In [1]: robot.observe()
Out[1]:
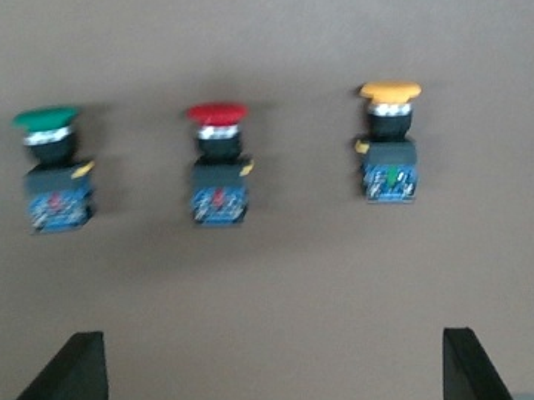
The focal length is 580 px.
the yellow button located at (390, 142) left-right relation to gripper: right
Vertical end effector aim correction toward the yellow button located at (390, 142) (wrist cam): up
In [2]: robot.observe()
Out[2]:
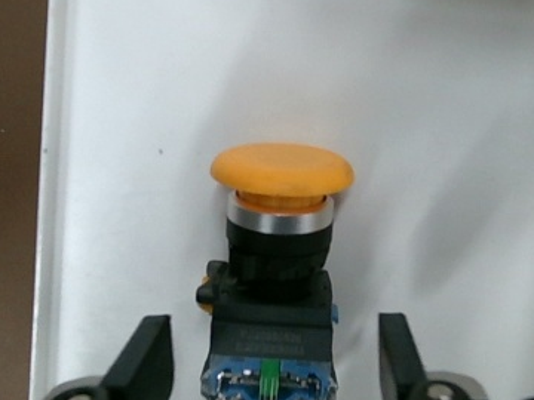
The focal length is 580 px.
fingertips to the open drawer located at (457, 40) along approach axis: 20 millimetres
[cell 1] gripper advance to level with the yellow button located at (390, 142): 229 millimetres
